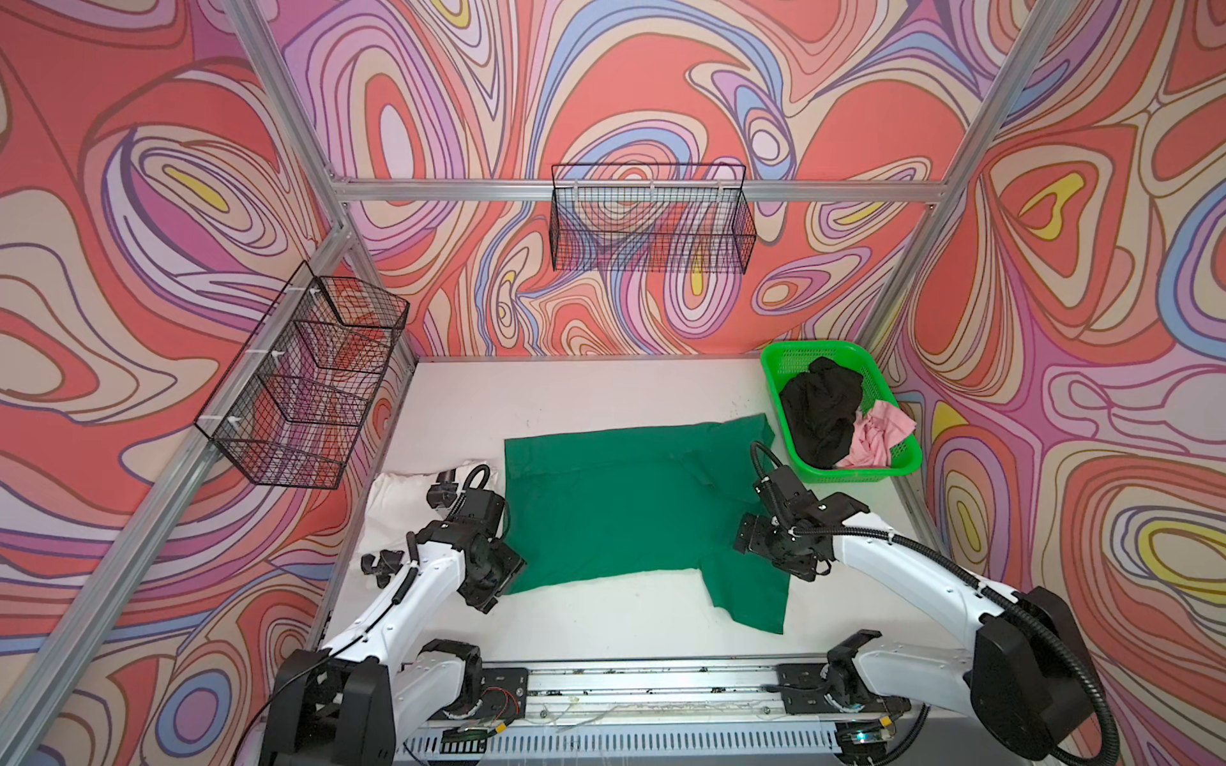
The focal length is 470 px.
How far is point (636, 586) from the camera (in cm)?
86.8
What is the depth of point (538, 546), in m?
0.904
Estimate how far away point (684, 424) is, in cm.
108.6
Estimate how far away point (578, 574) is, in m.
0.868
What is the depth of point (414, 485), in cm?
95.4
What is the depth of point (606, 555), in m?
0.894
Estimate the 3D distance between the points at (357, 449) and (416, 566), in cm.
61.2
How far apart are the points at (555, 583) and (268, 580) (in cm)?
46.2
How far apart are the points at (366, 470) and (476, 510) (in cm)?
51.4
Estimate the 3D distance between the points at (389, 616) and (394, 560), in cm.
40.1
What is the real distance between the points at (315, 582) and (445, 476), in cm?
29.1
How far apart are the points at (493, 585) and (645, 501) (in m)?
0.358
